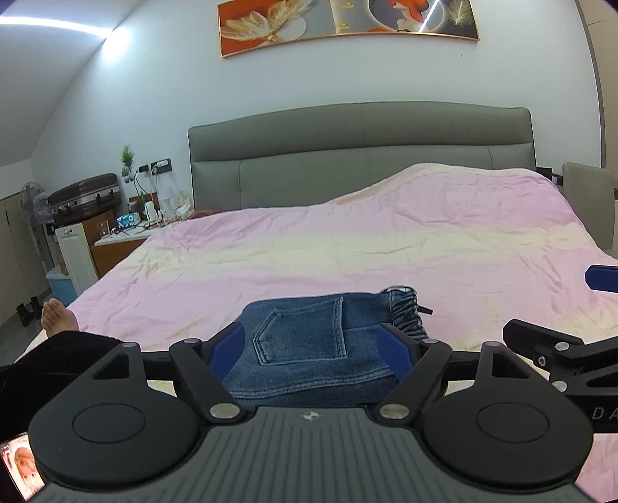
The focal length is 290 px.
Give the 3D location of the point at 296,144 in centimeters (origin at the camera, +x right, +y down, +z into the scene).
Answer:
(-6.5, -53.3, 127.4)

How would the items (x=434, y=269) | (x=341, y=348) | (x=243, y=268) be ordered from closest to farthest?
(x=341, y=348)
(x=434, y=269)
(x=243, y=268)

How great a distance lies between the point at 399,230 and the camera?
2.733 feet

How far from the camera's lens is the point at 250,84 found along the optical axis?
4.257 ft

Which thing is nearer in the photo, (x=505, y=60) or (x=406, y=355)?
(x=406, y=355)

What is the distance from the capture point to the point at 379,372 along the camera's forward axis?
0.934 feet

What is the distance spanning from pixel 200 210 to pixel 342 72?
1.022 metres

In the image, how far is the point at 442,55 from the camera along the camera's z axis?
1.090 m

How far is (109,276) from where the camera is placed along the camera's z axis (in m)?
0.690

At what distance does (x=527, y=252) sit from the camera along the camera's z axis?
24.24 inches

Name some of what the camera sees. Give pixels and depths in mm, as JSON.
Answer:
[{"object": "blue denim pants", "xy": [317, 341], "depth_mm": 372}, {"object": "pink bedspread", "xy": [348, 252], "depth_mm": 741}, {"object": "grey padded headboard", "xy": [359, 155], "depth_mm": 1227}]

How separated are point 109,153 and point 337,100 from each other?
5.055 feet

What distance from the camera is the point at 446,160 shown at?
1143mm

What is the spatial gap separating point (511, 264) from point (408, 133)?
0.842 meters

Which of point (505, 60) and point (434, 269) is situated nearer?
point (434, 269)

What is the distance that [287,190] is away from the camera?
1.281 m

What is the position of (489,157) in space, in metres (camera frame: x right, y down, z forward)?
(0.845, -0.474, 1.104)

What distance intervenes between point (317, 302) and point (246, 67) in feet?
4.615
